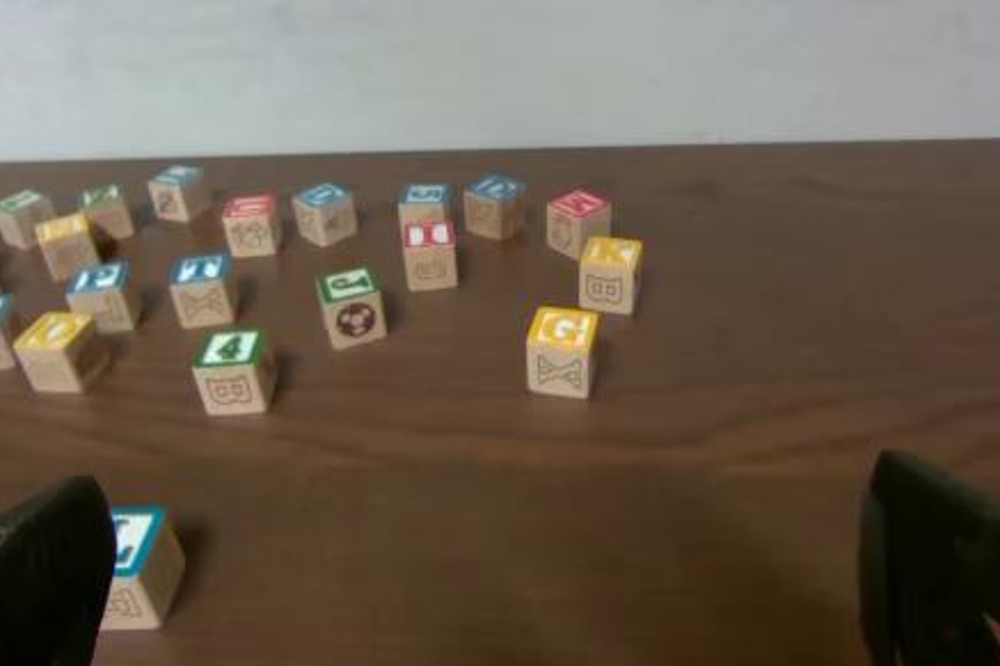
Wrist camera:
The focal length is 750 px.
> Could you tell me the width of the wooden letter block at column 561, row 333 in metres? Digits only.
0.030
